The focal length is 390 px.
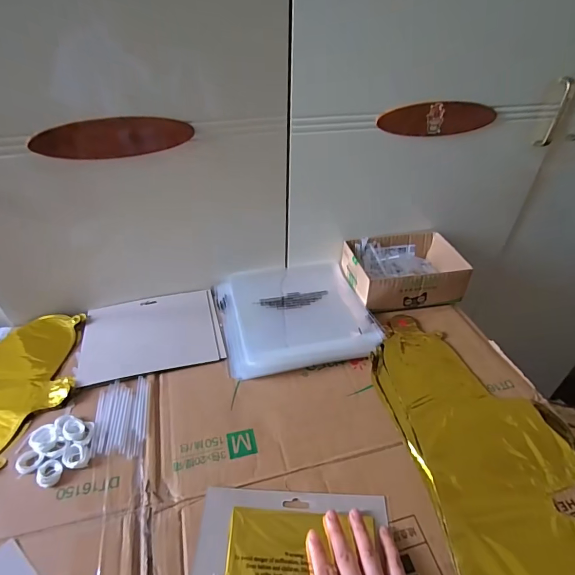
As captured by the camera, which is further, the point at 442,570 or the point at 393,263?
the point at 393,263

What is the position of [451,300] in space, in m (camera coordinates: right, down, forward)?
(0.280, 0.022, 0.663)

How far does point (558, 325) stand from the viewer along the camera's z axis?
1327 mm

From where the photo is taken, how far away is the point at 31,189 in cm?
56.8

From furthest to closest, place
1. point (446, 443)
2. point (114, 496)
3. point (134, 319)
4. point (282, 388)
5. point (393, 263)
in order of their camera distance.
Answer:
point (393, 263), point (134, 319), point (282, 388), point (446, 443), point (114, 496)

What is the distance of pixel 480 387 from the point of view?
53.0cm

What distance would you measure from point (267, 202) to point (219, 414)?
39.6 centimetres

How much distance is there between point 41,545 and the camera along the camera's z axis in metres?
0.39

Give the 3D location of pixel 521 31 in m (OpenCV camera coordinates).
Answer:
(0.358, -0.390, 0.593)

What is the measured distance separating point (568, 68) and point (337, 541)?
0.73m

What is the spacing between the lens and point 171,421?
491mm

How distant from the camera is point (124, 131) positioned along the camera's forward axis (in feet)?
1.60

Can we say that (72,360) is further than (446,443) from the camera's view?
Yes

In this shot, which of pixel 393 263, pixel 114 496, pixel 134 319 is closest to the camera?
pixel 114 496

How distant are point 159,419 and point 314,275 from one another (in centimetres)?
36.7

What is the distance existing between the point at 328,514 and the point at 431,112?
0.56 m

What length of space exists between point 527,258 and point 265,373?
1.26m

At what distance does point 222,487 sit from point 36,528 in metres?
0.19

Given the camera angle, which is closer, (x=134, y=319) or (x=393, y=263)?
(x=134, y=319)

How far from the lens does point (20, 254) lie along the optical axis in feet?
1.90

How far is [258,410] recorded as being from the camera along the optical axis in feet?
1.66

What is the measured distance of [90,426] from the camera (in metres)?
0.48

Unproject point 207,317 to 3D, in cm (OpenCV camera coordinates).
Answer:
(-13.0, 4.9, 63.5)
